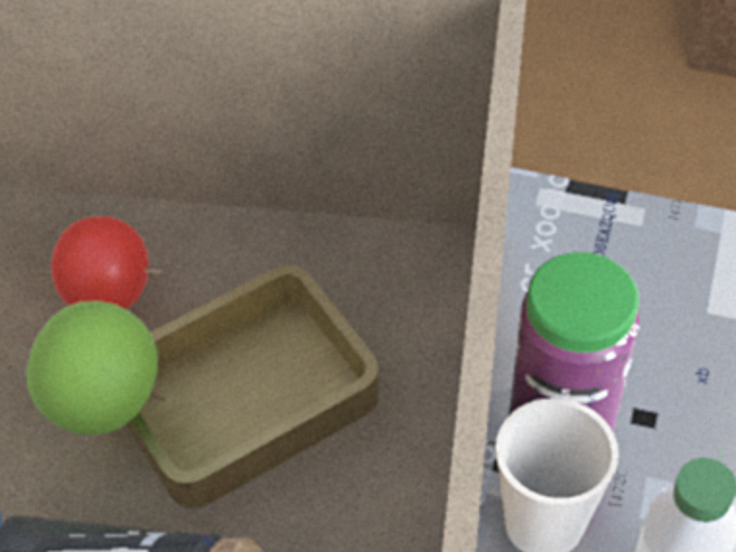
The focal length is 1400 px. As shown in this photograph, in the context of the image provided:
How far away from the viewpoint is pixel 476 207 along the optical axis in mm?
956

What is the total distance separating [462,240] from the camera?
96.6 cm

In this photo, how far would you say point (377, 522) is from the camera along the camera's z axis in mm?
838

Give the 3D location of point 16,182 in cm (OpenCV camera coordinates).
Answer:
(-24.9, -6.6, 99.9)

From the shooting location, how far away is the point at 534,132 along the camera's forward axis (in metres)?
2.260

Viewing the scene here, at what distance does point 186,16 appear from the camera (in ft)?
2.781

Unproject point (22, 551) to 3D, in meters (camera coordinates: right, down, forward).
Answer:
(-0.183, 0.146, 0.740)

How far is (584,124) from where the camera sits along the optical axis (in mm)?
2268

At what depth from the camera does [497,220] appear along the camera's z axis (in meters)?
0.697

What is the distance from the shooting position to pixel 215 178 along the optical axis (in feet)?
3.172

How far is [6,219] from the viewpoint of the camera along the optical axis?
986mm

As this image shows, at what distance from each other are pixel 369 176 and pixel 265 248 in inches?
3.49

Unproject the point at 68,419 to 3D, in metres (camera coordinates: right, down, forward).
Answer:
(-0.171, 0.082, 0.799)
